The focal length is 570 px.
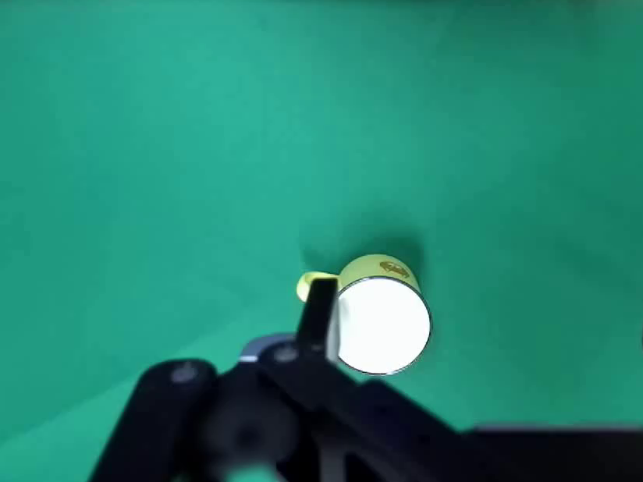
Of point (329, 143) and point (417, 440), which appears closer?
point (417, 440)

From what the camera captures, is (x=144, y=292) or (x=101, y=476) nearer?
(x=101, y=476)

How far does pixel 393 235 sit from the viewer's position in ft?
1.872

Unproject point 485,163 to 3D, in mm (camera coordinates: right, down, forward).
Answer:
(160, -76, 543)

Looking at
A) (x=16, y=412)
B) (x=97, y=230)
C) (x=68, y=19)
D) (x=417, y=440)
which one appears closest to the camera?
(x=417, y=440)

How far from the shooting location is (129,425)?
0.322 ft

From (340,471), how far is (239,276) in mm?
503

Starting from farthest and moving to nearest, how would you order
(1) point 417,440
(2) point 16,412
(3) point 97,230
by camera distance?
1. (2) point 16,412
2. (3) point 97,230
3. (1) point 417,440

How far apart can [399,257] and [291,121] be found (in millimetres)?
171

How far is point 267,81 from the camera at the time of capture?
534 millimetres

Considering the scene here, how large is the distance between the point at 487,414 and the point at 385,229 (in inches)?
9.69

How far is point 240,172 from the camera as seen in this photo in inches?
22.09

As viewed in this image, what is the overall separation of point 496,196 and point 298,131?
8.03 inches

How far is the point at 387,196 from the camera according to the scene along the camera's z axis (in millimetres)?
559

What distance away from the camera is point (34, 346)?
2.059ft

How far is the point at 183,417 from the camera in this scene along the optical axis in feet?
0.323

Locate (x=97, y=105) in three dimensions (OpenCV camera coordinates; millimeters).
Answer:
(-203, -124, 550)

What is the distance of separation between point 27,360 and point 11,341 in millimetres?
26

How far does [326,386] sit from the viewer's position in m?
0.103

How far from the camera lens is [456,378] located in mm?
616

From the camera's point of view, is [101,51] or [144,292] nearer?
[101,51]

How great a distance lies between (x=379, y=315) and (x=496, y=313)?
6.31 inches

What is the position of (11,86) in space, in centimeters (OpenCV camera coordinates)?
(-27.5, -14.0, 55.0)
